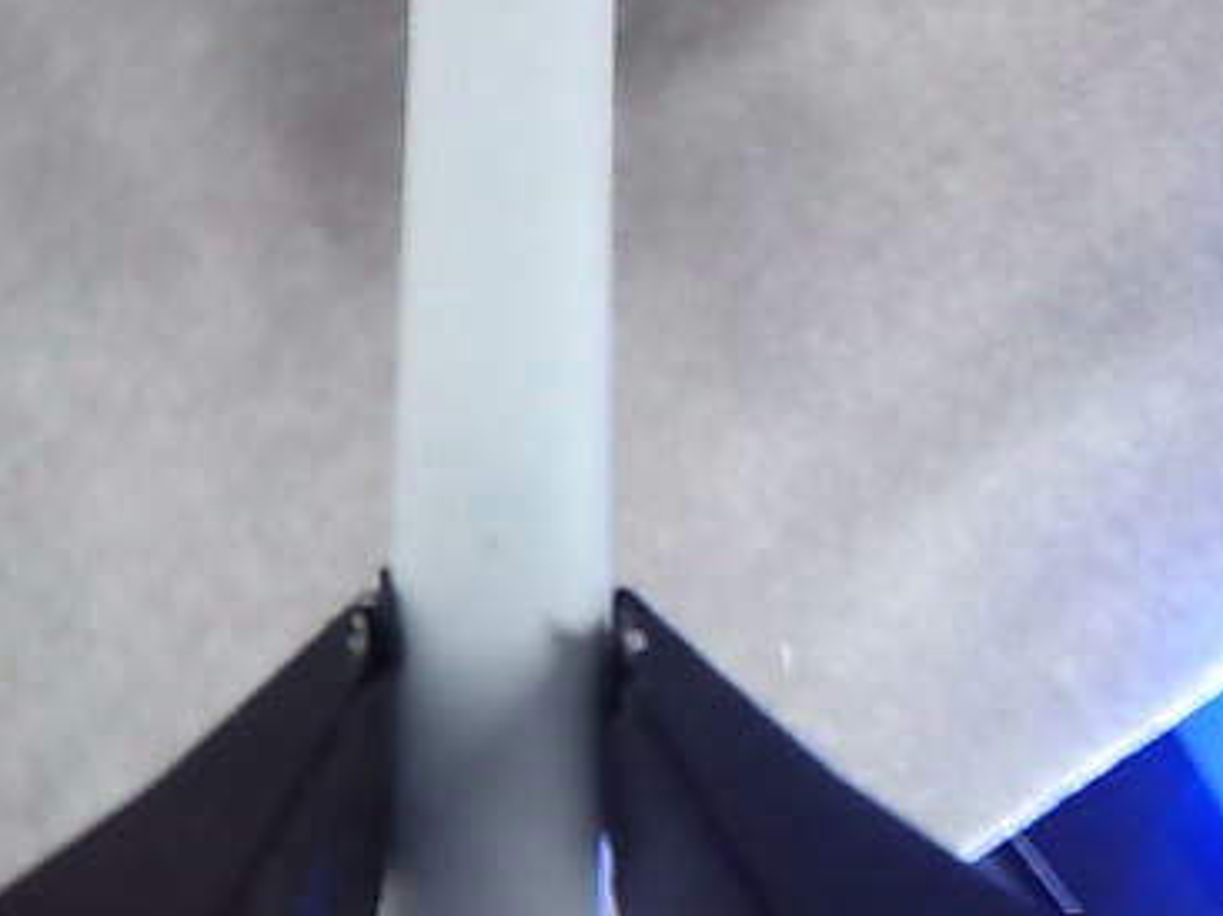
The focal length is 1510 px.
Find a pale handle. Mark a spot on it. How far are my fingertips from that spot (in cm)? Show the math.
Where the fingertips would meet: at (495, 642), depth ≈ 13.3 cm
Pale handle: at (506, 101), depth ≈ 11.7 cm
Forward = object depth − fingertip depth = 11.7 − 13.3 = -1.6 cm
Right of the fingertips ≈ 0.1 cm
Down from the fingertips ≈ -4.5 cm
Straight-line distance = √(forward² + right² + down²) = √((-1.6)² + 0.1² + (-4.5)²) = 4.8 cm
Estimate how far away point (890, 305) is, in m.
0.246
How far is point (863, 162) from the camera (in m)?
0.247
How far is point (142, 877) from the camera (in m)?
0.085
